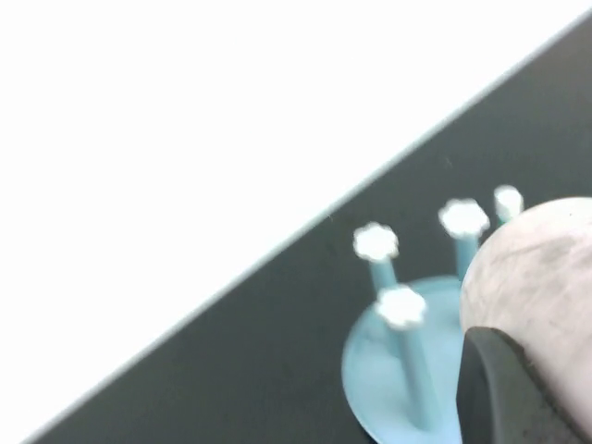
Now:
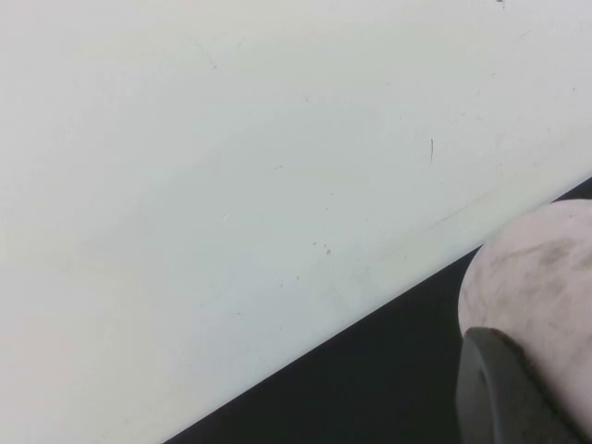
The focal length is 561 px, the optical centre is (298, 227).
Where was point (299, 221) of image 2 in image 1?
[103, 221]
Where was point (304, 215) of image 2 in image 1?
[109, 214]
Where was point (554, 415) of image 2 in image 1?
on the gripper
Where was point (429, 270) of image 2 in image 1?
[249, 263]
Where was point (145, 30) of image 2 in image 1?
out of view
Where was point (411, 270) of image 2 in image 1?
[230, 265]
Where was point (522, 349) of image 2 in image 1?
on the gripper
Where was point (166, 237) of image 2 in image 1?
out of view
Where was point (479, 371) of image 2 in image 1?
on the gripper
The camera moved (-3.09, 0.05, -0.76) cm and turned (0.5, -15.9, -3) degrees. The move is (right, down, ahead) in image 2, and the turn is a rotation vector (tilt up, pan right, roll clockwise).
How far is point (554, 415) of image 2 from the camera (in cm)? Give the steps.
Same point in image 1: it moves with the camera, so can't triangulate
Estimated depth ≈ 8.1 cm
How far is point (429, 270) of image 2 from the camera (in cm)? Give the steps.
Same point in image 1: (249, 263)
Lens distortion: small
Corrected for the turn = (249, 263) rotated by (-0.5, 15.9, 3) degrees = (404, 270)
Shift in x = 404 - 429 = -25 px
Pixels from centre = 404 - 298 = 106 px
Depth = (focal length · move right - pixels from centre · move ahead) / shift = (561 · (-3.09) - 106 · (-0.76)) / (-25) = (-1733.49 - (-80.56)) / (-25) = -1652.93 / (-25) = 66.1 cm
